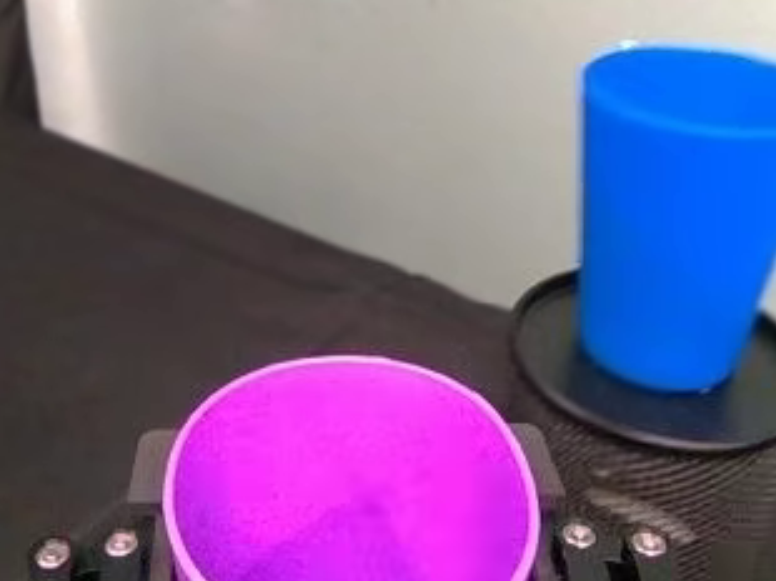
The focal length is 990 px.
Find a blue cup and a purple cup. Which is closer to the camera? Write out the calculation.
Blue cup: at (702, 141), depth ~ 22.8 cm
Purple cup: at (351, 499), depth ~ 16.4 cm
Compare the depths: 16.4 < 22.8
Answer: purple cup
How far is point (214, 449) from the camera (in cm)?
15.4
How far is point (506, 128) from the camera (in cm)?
76.3
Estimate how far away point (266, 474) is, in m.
0.160
